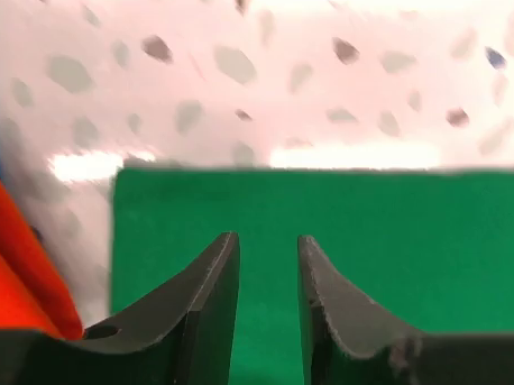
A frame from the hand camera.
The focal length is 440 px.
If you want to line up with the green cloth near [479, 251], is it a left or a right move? Right
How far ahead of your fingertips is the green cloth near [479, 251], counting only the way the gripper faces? 4.5 cm
